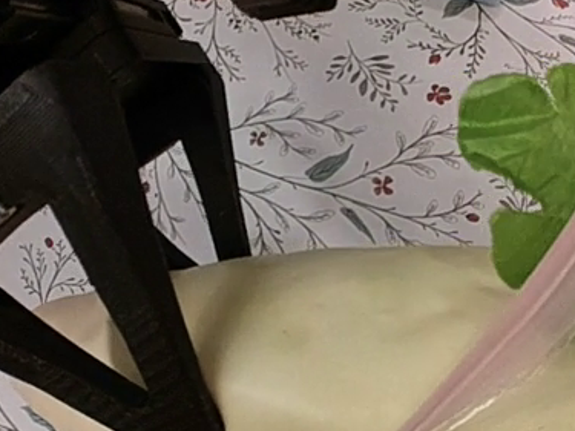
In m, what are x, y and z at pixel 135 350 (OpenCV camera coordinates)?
(-0.029, 0.025, 0.093)

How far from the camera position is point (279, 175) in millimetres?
326

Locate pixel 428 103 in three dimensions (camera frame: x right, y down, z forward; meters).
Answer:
(0.093, -0.075, 0.333)

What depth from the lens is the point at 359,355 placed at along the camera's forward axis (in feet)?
0.32

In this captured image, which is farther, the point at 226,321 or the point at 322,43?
the point at 322,43

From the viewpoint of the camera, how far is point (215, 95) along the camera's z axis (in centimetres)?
15.2

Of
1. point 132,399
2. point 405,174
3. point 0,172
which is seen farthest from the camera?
point 405,174

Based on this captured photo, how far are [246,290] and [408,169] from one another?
0.22m

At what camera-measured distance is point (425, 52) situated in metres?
0.35

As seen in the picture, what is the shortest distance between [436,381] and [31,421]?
0.29 metres

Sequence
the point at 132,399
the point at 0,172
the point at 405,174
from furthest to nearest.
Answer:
the point at 405,174
the point at 132,399
the point at 0,172

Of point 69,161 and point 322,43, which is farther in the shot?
point 322,43

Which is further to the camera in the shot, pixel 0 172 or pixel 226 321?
pixel 226 321

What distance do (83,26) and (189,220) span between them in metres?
0.23

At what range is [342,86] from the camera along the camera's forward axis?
34.6 centimetres

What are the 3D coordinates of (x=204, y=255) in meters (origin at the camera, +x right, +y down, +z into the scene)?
(-0.050, 0.024, 0.312)

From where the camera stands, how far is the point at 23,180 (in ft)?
0.24

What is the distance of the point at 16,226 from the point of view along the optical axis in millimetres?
86

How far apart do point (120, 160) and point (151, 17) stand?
2.48 inches

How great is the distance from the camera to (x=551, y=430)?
0.09m

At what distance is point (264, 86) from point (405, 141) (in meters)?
0.10

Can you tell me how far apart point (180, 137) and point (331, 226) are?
16.7cm

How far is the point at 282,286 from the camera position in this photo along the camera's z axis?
0.11 meters
